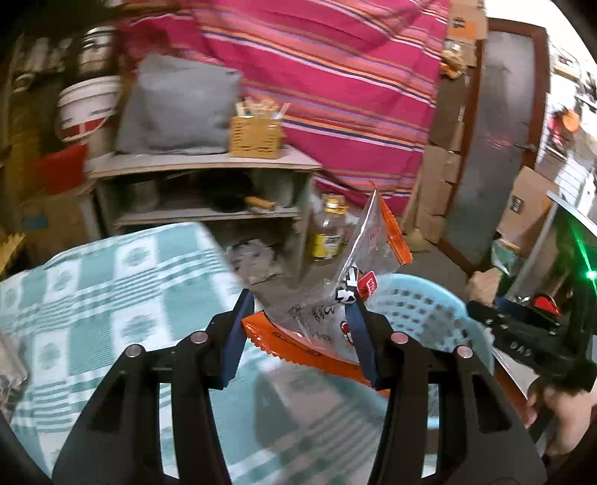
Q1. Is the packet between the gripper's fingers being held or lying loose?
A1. Held by the gripper

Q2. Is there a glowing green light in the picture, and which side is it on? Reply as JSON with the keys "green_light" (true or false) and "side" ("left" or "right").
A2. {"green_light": true, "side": "right"}

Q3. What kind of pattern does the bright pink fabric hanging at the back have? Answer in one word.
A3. Striped

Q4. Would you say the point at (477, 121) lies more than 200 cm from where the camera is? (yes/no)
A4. no

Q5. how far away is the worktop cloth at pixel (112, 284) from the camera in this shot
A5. roughly 26.0 cm

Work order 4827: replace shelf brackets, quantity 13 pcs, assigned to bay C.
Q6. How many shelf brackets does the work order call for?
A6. 13 pcs

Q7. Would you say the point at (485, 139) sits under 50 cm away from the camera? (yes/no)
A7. no

